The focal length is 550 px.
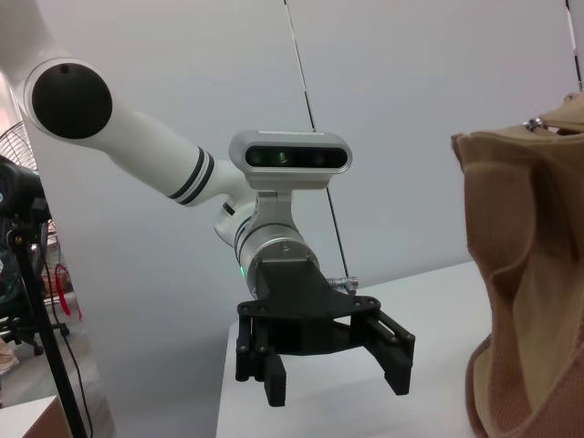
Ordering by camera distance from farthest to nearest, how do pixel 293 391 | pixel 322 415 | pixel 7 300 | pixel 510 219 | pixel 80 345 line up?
pixel 80 345, pixel 7 300, pixel 293 391, pixel 322 415, pixel 510 219

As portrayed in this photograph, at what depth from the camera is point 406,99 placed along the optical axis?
0.81 meters

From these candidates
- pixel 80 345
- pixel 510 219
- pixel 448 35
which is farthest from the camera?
pixel 80 345

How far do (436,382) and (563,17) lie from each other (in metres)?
0.60

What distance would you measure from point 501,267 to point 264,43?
57.8 centimetres

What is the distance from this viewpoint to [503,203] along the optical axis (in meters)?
0.30

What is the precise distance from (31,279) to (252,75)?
120.3cm

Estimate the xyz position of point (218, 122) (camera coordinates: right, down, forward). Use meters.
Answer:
(-0.115, -0.142, 0.800)

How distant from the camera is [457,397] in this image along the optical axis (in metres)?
0.45

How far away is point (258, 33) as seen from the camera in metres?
0.79

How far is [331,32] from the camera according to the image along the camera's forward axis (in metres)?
0.79

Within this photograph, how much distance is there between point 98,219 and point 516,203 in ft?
2.13

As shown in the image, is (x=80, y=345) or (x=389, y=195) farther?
(x=80, y=345)

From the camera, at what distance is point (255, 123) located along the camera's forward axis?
0.80 meters

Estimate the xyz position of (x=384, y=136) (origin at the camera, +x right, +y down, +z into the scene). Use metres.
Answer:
(0.127, -0.124, 0.815)

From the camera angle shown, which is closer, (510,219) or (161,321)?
(510,219)

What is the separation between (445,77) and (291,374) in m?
0.49

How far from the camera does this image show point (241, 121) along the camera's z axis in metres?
0.80

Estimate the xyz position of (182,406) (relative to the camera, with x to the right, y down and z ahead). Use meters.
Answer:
(-0.176, 0.282, 0.843)

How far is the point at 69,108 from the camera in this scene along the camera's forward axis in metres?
0.44

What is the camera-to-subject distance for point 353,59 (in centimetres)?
79.8

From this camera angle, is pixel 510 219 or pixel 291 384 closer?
pixel 510 219

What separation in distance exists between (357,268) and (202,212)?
9.79 inches
